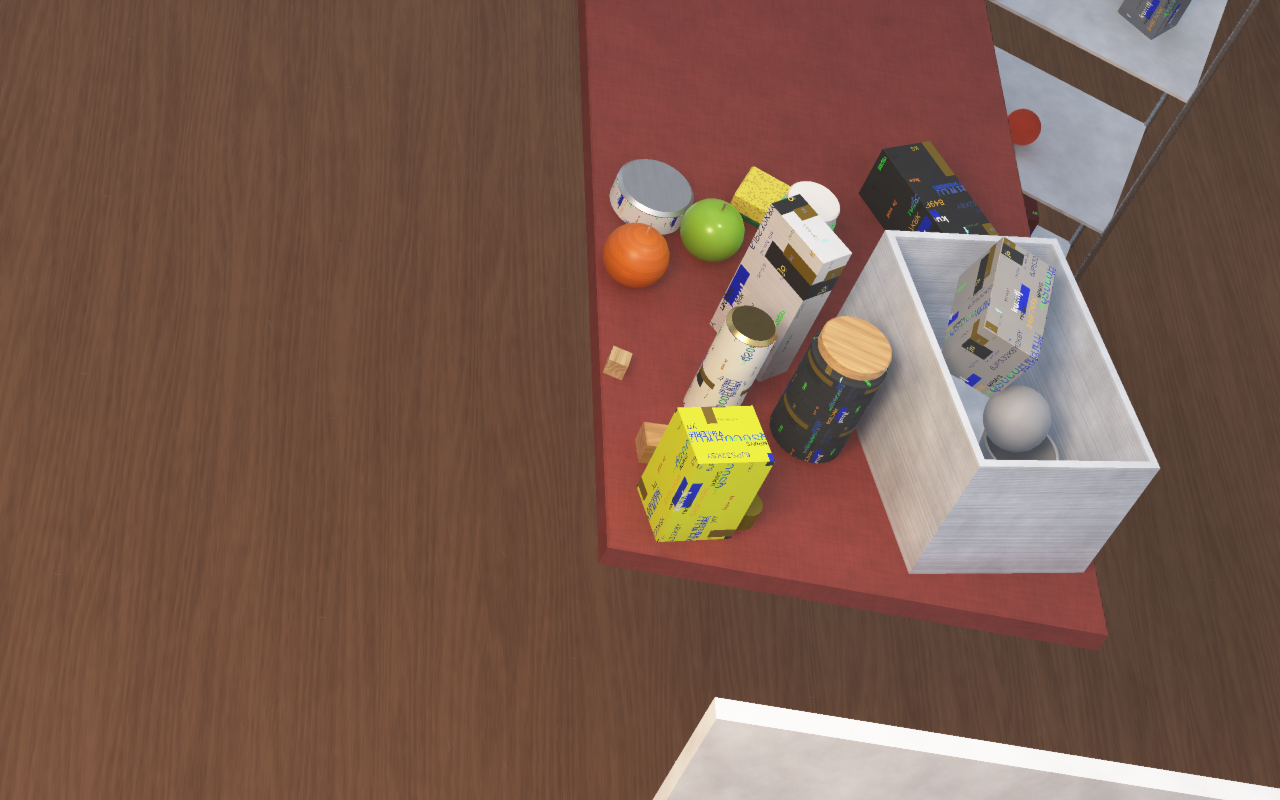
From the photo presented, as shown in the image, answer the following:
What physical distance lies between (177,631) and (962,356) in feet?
4.072

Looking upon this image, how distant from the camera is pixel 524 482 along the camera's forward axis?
3711 millimetres

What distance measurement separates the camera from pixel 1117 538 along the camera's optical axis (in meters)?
4.027

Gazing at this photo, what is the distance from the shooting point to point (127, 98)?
3951 mm

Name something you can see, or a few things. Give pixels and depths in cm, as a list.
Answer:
- jar [831,389]: 255.5 cm
- ball [1017,418]: 258.2 cm

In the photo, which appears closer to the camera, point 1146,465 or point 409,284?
point 1146,465

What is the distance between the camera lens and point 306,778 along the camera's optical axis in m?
3.278

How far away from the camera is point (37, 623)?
3297mm

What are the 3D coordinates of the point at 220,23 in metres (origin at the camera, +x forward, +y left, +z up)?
(4.125, 0.654, 0.587)

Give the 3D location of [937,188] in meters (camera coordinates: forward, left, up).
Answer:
(2.869, -0.323, 0.229)

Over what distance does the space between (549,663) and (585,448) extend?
39.4 centimetres

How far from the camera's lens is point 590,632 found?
3.575 m

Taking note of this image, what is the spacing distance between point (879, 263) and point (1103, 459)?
0.968 ft

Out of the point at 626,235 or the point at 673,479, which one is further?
the point at 626,235

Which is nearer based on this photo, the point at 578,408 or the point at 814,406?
the point at 814,406

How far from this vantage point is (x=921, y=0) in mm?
3211

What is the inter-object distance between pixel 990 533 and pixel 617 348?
409 millimetres

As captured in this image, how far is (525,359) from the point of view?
12.687 feet
